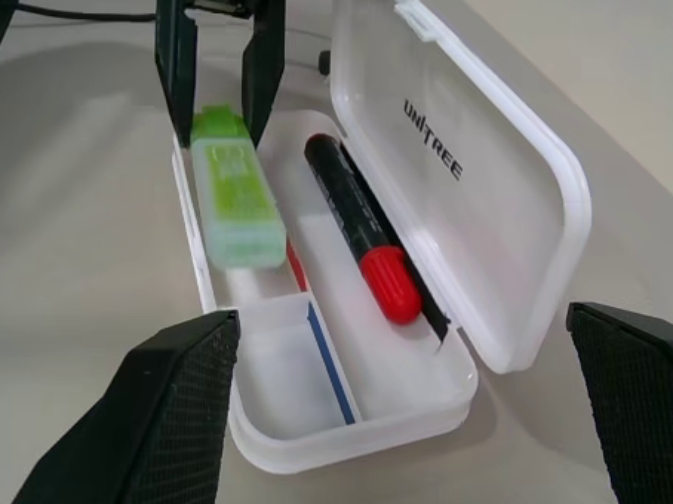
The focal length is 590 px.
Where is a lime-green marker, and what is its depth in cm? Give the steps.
Position in the image: (243, 230)
Opposite edges: (197, 193), (266, 183)
Size in pixels = sqrt((266 - 197)^2 + (193 - 183)^2) = 70 px
Physical size: about 2.8 cm
Distance from the camera = focal length * physical size / size in pixels = 590 * 2.8 / 70 = 23.6 cm
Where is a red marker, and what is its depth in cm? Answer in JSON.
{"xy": [378, 260], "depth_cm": 24.2}
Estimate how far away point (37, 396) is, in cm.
20.2
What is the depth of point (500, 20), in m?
0.52
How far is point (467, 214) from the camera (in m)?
0.22
